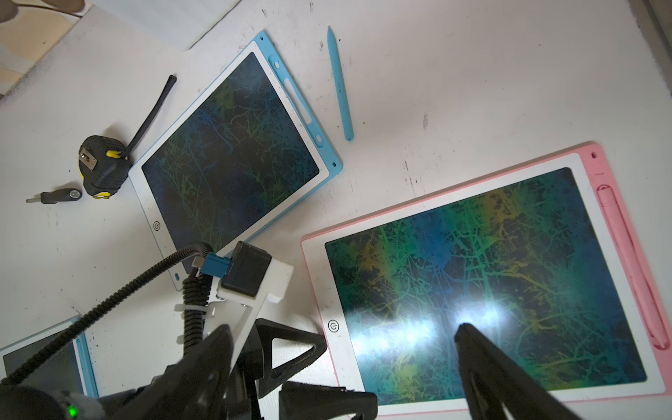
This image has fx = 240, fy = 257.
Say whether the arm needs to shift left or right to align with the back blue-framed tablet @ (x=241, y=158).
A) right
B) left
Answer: B) left
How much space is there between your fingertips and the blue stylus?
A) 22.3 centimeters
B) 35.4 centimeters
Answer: A) 22.3 centimeters
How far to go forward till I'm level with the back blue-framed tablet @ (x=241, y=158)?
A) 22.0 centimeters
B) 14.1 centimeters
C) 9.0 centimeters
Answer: A) 22.0 centimeters
